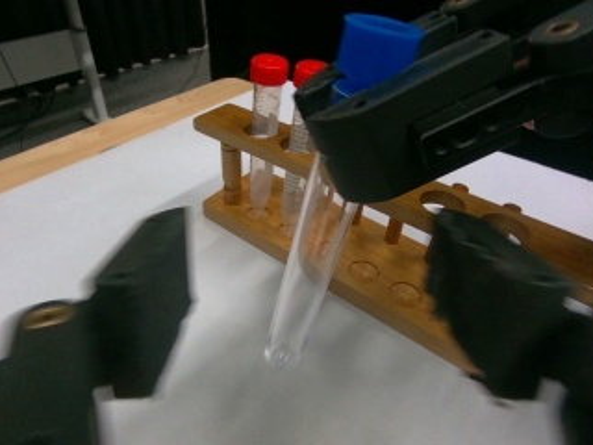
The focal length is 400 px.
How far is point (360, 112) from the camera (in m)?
0.08
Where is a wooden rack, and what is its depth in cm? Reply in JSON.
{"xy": [377, 282], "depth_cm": 25.4}
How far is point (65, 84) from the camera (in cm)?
202.3
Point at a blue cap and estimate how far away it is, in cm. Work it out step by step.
Location: (380, 41)
Opposite edges: (339, 50), (410, 63)
Span in the image = sqrt((410 - 339)**2 + (63 - 50)**2) = 72 px
Real span ~ 1.5 cm
Depth = focal length * real span / span in the image = 400 * 1.5 / 72 = 8.3 cm
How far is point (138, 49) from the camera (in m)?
2.21
